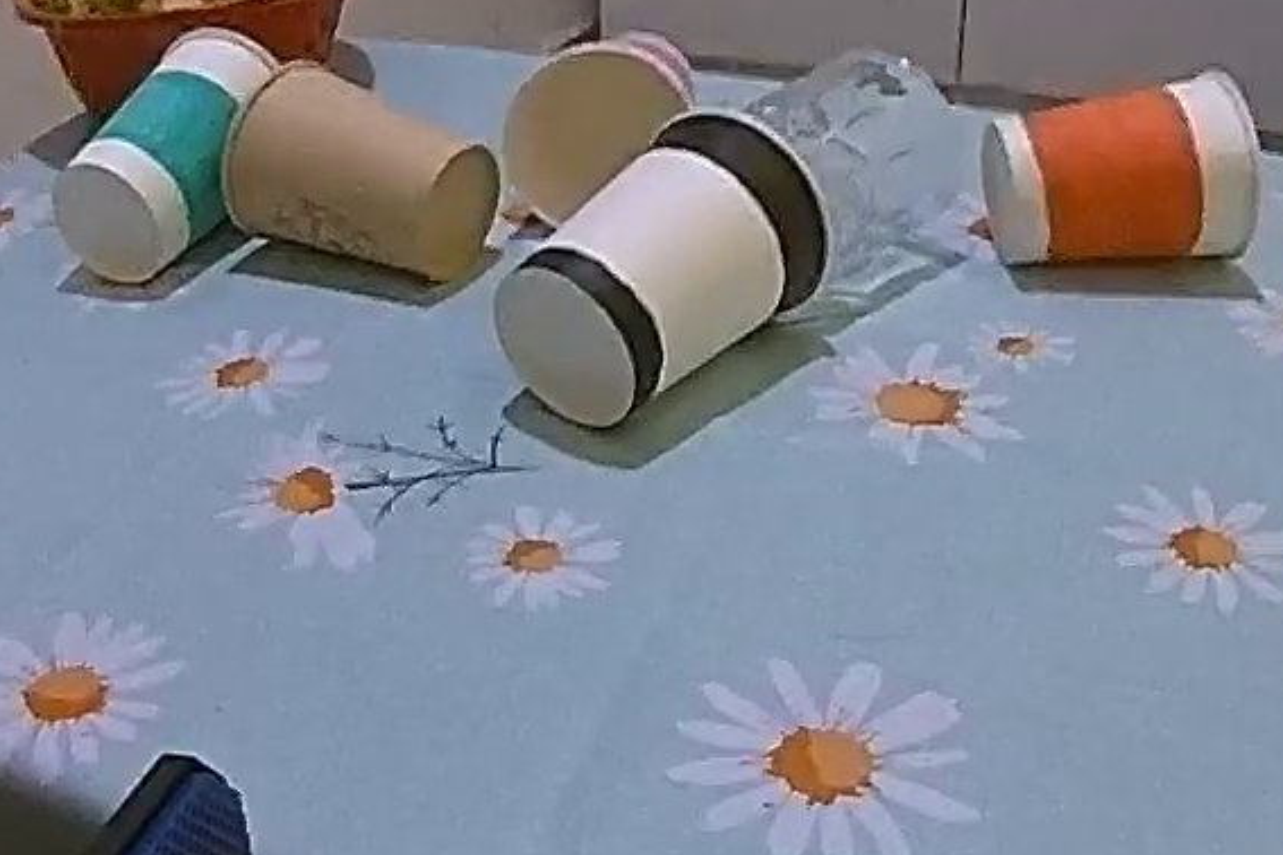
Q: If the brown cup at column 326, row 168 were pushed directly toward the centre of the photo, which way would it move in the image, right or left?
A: right
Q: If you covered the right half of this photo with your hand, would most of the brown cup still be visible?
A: yes
